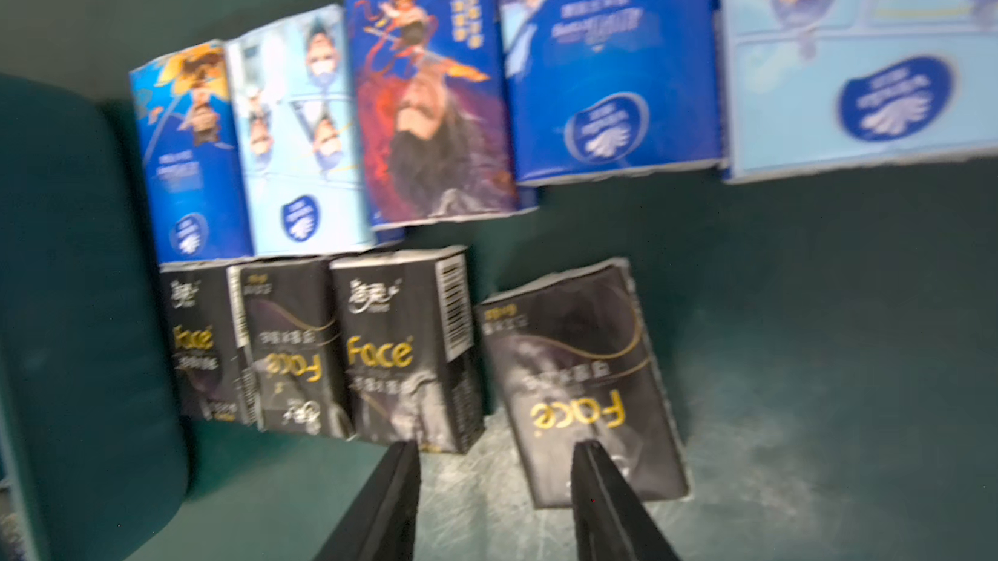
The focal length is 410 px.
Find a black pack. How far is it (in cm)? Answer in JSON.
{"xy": [402, 293], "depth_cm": 13.5}
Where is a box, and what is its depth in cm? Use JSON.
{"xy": [567, 341], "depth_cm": 11.6}
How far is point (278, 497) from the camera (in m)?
0.20
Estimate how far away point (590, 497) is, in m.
0.08
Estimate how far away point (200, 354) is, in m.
0.17
